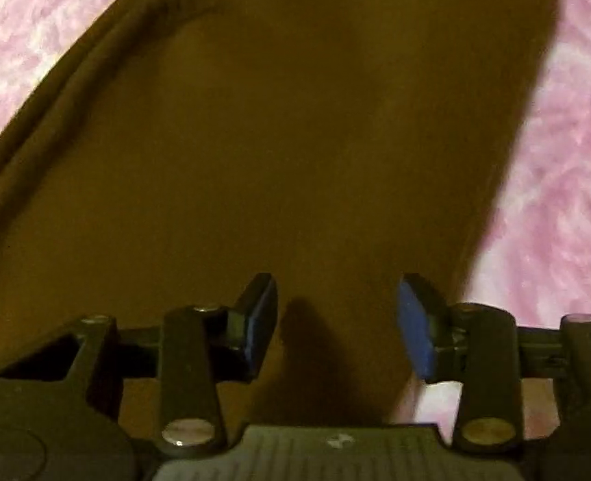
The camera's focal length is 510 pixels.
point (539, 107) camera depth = 20 cm
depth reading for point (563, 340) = 9 cm
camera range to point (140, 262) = 21 cm
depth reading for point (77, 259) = 21 cm
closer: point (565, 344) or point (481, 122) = Point (565, 344)
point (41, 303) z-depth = 21 cm
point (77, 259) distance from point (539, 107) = 21 cm
